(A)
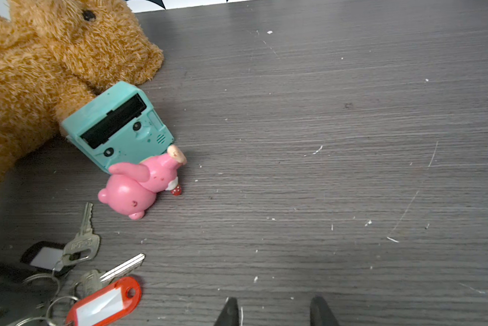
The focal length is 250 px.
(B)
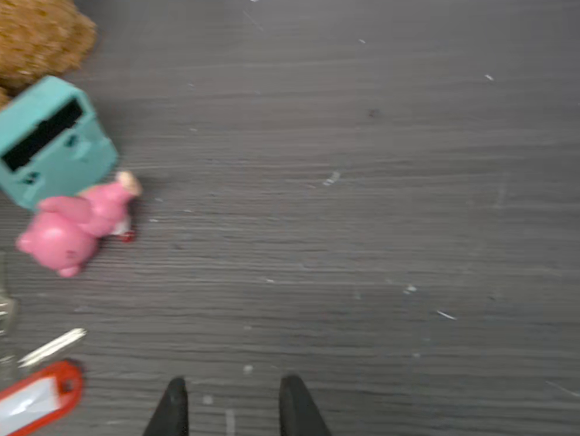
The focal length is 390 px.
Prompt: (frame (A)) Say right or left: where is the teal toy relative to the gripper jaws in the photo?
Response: Left

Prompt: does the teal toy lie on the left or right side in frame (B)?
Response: Left

